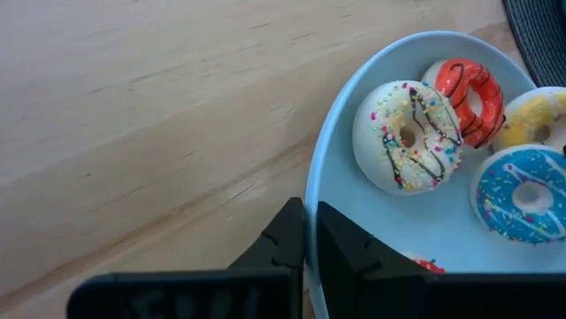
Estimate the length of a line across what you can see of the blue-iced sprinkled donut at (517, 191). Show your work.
True span ~ 4.5 cm
Edges: (518, 146), (518, 240)
Span in the image = 240 - 146 = 94 px
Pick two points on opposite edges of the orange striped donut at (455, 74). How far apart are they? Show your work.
True span ~ 4.1 cm
Edges: (446, 60), (495, 134)
Span in the image = sqrt((495 - 446)**2 + (134 - 60)**2) = 89 px
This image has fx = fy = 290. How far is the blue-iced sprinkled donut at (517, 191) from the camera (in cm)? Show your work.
Distance = focal length * true span / span in the image = 290 * 4.5 / 94 = 13.9 cm
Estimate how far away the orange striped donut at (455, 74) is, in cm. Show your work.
Distance = focal length * true span / span in the image = 290 * 4.1 / 89 = 13.4 cm
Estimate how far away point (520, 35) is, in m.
0.19
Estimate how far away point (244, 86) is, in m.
0.12
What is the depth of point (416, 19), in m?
0.16
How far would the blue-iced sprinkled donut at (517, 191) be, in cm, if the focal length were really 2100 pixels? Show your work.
Distance = focal length * true span / span in the image = 2100 * 4.5 / 94 = 100.5 cm
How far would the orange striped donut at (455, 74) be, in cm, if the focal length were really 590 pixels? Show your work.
Distance = focal length * true span / span in the image = 590 * 4.1 / 89 = 27.2 cm
